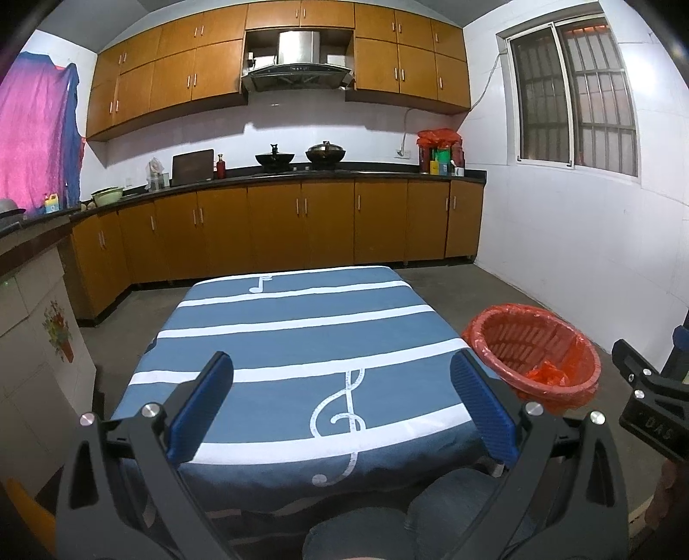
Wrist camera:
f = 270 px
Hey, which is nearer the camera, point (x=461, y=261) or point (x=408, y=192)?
point (x=408, y=192)
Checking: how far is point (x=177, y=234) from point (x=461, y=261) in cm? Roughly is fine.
242
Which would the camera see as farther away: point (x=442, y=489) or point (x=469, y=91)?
point (x=469, y=91)
